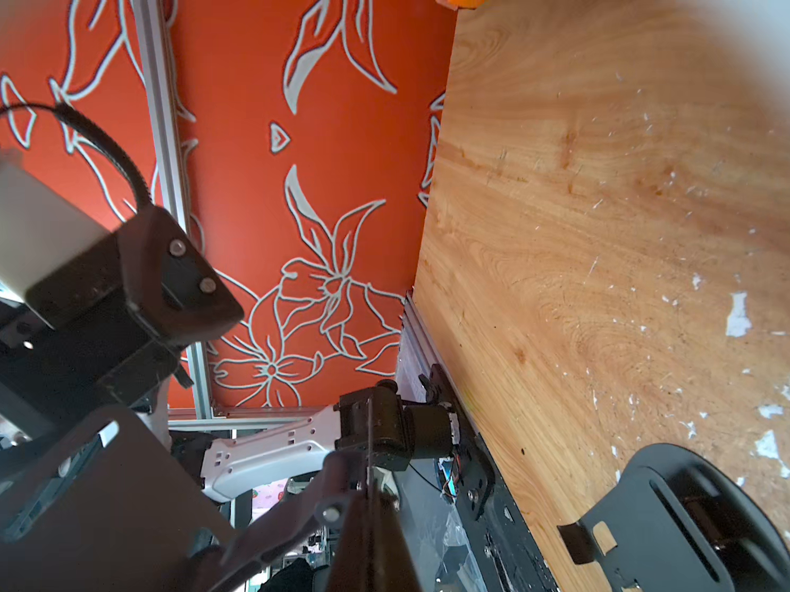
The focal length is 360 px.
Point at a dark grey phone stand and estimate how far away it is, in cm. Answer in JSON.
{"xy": [699, 552], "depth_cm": 16.5}
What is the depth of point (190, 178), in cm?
59.1
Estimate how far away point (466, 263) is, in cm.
45.9
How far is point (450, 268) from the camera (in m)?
0.513
